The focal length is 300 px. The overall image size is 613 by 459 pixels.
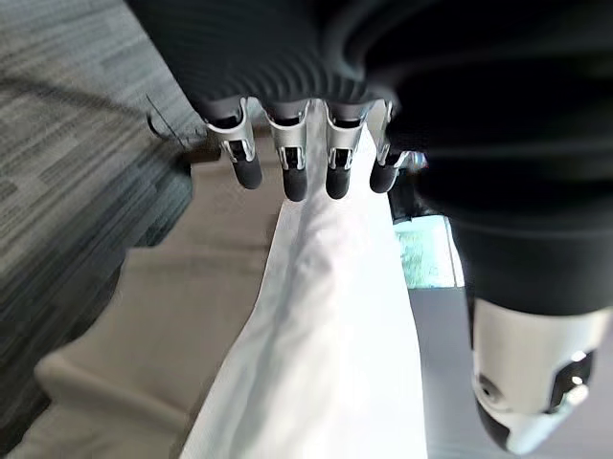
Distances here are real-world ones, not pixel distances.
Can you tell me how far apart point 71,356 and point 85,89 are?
669 millimetres

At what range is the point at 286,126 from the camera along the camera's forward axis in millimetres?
126

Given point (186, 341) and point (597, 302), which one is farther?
point (186, 341)

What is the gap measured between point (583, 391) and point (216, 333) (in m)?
0.37

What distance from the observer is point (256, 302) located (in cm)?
38.0

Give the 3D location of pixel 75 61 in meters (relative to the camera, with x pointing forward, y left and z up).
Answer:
(0.710, 0.566, 0.441)

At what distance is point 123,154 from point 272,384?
2.571 ft

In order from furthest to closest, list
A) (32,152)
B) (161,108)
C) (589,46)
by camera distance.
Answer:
(161,108) → (32,152) → (589,46)

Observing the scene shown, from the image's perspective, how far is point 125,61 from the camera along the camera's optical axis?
32.77 inches

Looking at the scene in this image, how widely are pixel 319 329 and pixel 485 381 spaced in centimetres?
25.7

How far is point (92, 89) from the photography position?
2.431ft

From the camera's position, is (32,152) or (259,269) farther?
(32,152)

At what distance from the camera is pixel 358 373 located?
0.30 metres

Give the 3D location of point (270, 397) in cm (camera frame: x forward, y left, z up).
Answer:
(28.5, 4.0, -14.3)

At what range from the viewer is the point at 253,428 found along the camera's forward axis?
0.880 feet

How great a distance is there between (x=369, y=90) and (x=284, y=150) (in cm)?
8.6

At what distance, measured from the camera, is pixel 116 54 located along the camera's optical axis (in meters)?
0.81

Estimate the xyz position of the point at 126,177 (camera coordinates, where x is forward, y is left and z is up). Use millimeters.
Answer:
(802, 496, 185)

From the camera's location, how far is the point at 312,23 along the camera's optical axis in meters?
0.05

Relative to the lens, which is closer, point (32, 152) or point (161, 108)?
point (32, 152)

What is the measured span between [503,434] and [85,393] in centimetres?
43.5

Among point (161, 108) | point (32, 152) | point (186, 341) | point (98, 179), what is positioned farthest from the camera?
point (161, 108)

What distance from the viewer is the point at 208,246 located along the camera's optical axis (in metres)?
0.48
